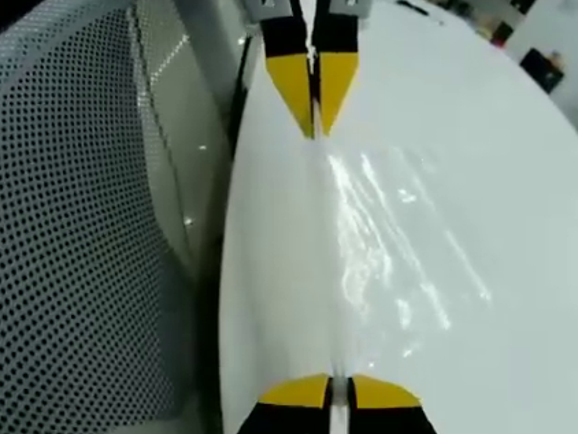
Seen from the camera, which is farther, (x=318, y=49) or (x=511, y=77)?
(x=511, y=77)

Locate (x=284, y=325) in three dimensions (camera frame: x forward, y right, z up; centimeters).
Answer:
(16.2, -0.4, -6.3)

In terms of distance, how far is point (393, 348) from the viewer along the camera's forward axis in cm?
16.4

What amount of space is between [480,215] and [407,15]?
0.841 metres

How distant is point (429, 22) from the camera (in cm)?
76.9

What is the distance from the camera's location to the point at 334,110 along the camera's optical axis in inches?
5.70

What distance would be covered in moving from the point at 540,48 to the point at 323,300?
274.0 centimetres

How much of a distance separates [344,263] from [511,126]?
49.8cm

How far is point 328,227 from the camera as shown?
0.670 feet

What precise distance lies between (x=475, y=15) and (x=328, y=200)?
488.8cm

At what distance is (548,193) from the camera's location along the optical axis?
323 mm

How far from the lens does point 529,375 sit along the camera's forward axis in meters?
0.158

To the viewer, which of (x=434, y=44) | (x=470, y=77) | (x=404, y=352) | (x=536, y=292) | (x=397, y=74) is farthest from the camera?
(x=434, y=44)

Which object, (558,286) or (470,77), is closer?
(558,286)

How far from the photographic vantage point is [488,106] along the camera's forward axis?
17.17 inches

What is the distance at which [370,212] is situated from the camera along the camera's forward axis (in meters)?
0.220

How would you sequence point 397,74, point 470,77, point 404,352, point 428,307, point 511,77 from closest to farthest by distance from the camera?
point 404,352
point 428,307
point 397,74
point 470,77
point 511,77

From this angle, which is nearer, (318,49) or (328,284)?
(318,49)

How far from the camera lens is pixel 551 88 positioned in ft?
4.611

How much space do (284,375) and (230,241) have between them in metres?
0.089

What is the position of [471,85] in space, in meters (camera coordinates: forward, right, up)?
(0.476, 0.371, 0.289)

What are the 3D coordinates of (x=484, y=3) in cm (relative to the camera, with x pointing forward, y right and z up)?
(266.6, 267.1, 329.7)

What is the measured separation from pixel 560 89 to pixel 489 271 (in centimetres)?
251.0
